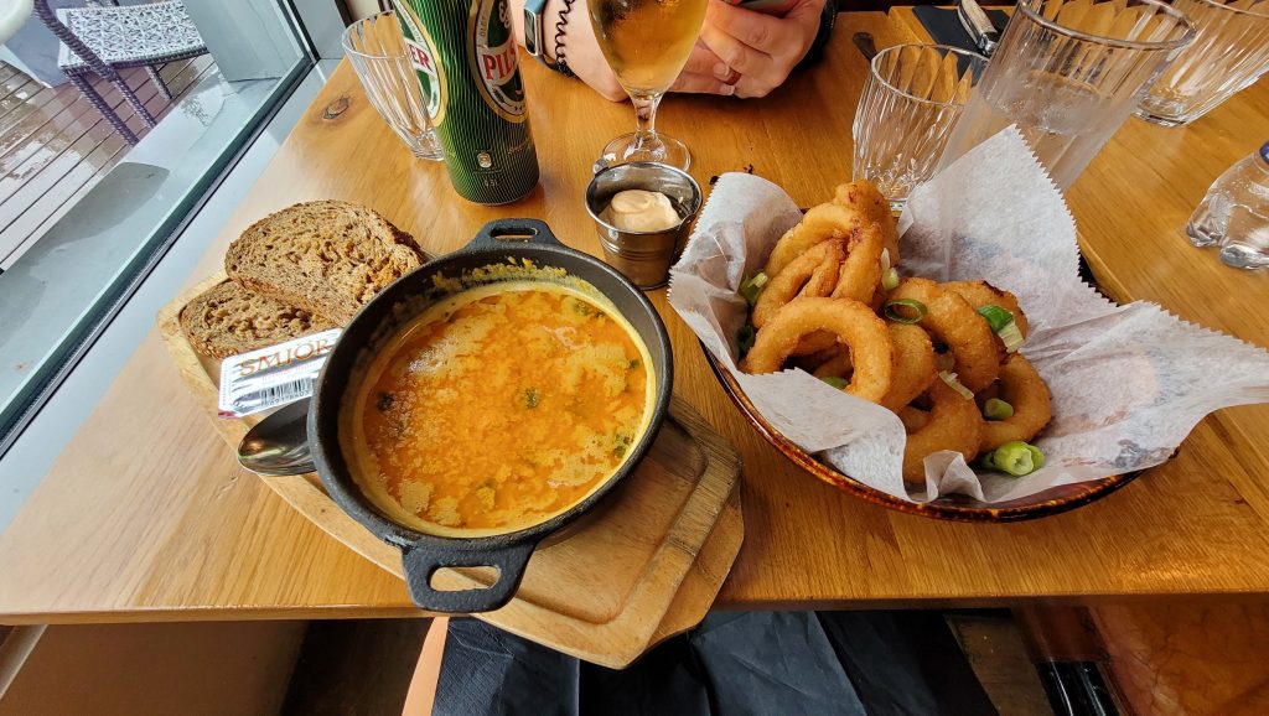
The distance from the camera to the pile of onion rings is 34 cm.
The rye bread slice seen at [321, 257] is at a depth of 43 cm.
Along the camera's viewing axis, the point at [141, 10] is 64 cm out.
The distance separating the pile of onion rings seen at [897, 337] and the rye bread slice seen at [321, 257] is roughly 33 cm.
